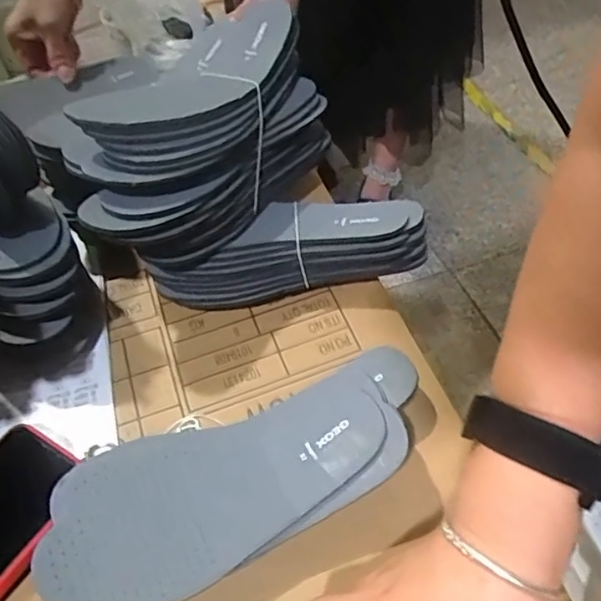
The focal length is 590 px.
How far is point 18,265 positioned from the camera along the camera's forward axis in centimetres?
40.5

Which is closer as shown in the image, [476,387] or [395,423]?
[395,423]

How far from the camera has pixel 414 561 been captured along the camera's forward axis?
0.279 metres

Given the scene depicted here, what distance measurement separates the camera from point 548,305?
0.250m

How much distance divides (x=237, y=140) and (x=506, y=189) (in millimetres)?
1196

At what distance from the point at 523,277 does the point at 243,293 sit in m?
0.255

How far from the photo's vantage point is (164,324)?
494mm

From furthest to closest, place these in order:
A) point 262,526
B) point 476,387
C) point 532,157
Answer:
point 532,157
point 476,387
point 262,526

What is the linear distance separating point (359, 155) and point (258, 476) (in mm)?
1054

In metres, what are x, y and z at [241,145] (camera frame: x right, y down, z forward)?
(-0.044, -0.118, 0.455)

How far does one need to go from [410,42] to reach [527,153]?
0.618 meters

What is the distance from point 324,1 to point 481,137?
94.9cm

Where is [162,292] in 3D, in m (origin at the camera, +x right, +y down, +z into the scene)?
(-0.110, -0.006, 0.484)

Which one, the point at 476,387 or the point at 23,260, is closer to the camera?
the point at 23,260

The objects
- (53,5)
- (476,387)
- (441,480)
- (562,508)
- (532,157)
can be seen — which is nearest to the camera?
(562,508)

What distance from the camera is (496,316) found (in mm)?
1216

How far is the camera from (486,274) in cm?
128.1

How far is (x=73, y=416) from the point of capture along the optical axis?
448 mm

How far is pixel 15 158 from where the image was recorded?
39.9 cm

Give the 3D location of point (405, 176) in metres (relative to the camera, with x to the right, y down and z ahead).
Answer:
(0.281, -0.327, 1.560)

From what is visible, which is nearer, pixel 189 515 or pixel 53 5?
pixel 189 515

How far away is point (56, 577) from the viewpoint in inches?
13.02

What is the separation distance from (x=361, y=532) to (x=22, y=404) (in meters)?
0.269
